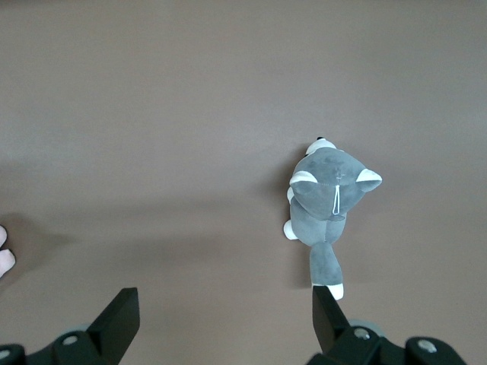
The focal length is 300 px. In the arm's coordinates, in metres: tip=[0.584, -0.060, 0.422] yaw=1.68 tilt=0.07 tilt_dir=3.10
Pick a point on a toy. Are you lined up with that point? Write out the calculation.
Toy: pixel (329, 182)
Going straight down, the gripper lands at: (235, 203)
Gap right in the picture ≈ 0.142 m
Gap up in the picture ≈ 0.045 m
Picture right, in the arm's axes = (cos(yaw), sin(yaw)) = (cos(1.68), sin(1.68)) = (-0.109, 0.994)
Picture up, in the arm's axes = (-sin(yaw), cos(yaw)) = (-0.994, -0.109)
Move = gap right × picture right + gap up × picture up = 0.142 × (-0.109, 0.994) + 0.045 × (-0.994, -0.109) = (-0.060, 0.136) m
Goal = tip + move = (0.584, -0.060) + (-0.060, 0.136) = (0.524, 0.076) m
Distance to move = √((-0.060)² + 0.136²) = 0.149 m
Lined up (within 0.02 m)? 0.149 ≥ 0.02, so no
